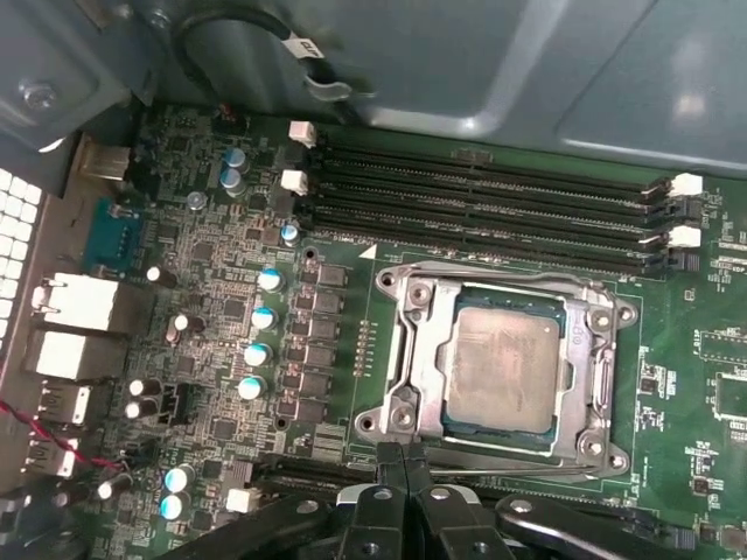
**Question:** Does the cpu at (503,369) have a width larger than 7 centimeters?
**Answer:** No.

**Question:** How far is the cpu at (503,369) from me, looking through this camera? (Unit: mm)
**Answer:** 171 millimeters.

